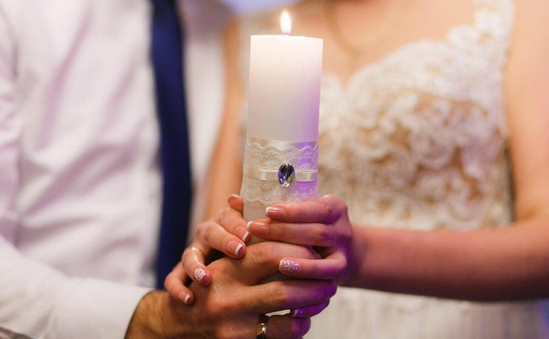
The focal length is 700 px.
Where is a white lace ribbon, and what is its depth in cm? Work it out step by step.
Pixel: (268, 170)
Opposite edges: (244, 174), (317, 167)
Apparent size = √((317 - 244)² + (174 - 167)²) = 73 px
Actual size ≈ 6.0 cm
Distance from the camera = focal length · actual size / apparent size = 700 · 6.0 / 73 = 57.5 cm
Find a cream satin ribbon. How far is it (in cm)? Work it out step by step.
Pixel: (275, 172)
Opposite edges: (244, 164), (318, 171)
Apparent size = √((318 - 244)² + (171 - 164)²) = 74 px
Actual size ≈ 5.9 cm
Distance from the camera = focal length · actual size / apparent size = 700 · 5.9 / 74 = 55.8 cm
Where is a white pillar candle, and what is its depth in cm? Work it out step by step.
Pixel: (280, 111)
Opposite edges: (264, 217), (285, 14)
Apparent size = √((285 - 264)² + (217 - 14)²) = 204 px
Actual size ≈ 15.9 cm
Distance from the camera = focal length · actual size / apparent size = 700 · 15.9 / 204 = 54.6 cm
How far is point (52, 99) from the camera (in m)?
0.819
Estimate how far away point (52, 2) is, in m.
0.823
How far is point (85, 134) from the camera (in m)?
0.835
